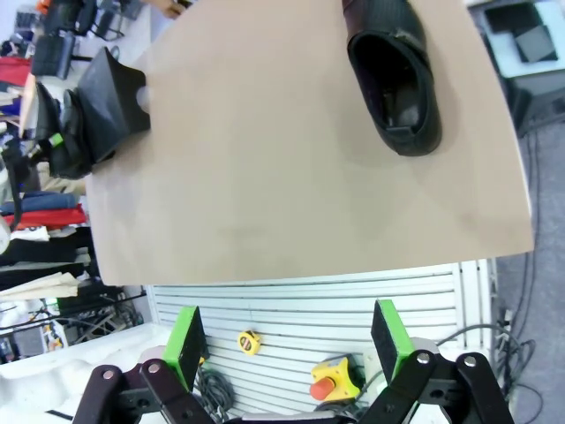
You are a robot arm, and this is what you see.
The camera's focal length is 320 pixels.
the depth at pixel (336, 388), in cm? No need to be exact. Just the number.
55
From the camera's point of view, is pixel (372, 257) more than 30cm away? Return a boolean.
true
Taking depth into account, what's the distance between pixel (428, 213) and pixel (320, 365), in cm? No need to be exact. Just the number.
40
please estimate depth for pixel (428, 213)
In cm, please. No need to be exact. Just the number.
36
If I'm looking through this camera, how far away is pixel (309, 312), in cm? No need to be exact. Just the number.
66
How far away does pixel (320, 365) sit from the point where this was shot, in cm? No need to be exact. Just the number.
60
